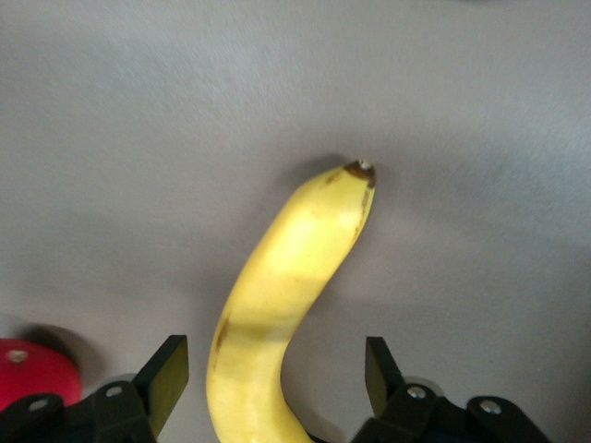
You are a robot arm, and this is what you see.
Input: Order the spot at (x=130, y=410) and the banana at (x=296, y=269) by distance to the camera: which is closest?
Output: That would be the spot at (x=130, y=410).
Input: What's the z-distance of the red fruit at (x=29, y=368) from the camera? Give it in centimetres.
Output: It's about 18.8 cm away.
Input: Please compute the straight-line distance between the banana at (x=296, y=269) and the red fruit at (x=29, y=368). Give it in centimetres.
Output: Estimated: 15.7 cm.
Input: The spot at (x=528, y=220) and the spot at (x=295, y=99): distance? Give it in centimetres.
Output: approx 12.8 cm
